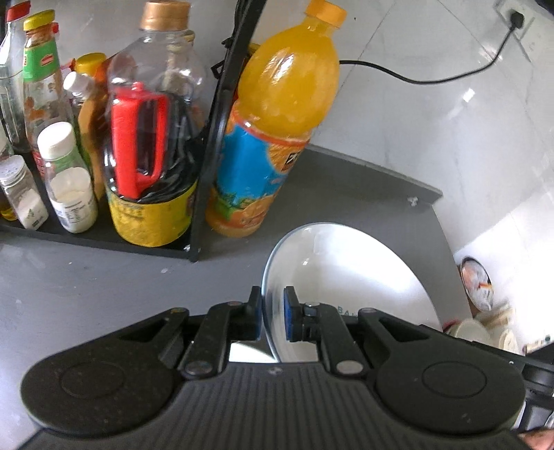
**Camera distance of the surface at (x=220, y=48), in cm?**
approx. 27.7 cm

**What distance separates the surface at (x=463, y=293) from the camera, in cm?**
approx. 49.1 cm

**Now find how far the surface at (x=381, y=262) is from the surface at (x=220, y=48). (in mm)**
approx. 325 mm

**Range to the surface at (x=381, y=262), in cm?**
approx. 20.3 cm

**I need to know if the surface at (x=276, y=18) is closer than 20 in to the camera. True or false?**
true

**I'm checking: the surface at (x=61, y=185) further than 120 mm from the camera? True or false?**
true

